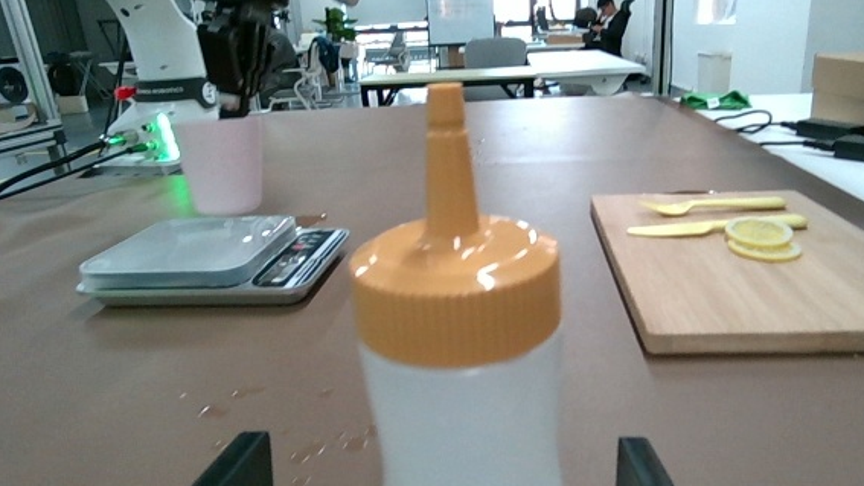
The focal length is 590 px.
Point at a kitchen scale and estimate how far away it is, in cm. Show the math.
Pixel: (259, 259)
Endpoints: (79, 265), (336, 258)
Size in pixels = √((336 − 79)² + (265 − 258)²) = 257 px
Actual size ≈ 21.2 cm
Depth = focal length × actual size / size in pixels = 590 × 21.2 / 257 = 48.7 cm
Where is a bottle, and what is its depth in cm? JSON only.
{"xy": [456, 290], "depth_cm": 12.6}
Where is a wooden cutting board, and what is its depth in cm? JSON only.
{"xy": [855, 294], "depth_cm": 42.8}
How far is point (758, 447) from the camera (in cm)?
30.5
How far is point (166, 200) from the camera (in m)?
0.824
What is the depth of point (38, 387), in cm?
38.7
